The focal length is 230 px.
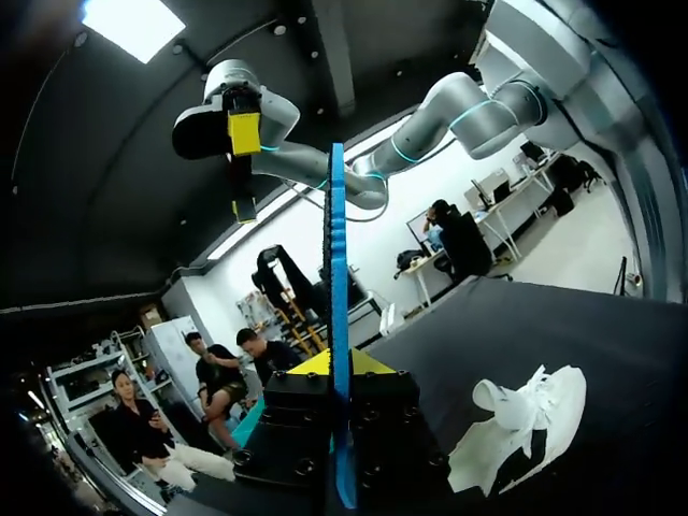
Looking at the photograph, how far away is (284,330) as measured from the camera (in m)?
3.015

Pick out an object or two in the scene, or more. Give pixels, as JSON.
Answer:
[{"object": "shoe", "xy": [524, 420]}, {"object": "insole", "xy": [335, 281]}]

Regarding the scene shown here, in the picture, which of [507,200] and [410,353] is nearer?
[410,353]

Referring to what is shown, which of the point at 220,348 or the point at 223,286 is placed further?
the point at 223,286

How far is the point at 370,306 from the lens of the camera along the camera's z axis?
330.1cm

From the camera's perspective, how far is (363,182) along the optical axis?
625 mm

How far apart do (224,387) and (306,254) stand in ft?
7.264

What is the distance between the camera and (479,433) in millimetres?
169

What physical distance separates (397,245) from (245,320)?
2.749m

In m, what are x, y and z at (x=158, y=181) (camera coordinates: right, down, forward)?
(-2.300, -1.032, 2.011)

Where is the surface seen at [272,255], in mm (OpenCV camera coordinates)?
(-802, -94, 2532)

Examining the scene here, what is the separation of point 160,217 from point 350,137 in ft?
10.175

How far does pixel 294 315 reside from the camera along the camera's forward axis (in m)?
2.841

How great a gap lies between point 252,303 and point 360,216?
2.234 meters

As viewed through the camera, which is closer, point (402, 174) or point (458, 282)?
point (458, 282)

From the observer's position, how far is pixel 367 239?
3283 mm

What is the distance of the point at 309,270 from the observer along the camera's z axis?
3390 mm

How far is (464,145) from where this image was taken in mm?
367
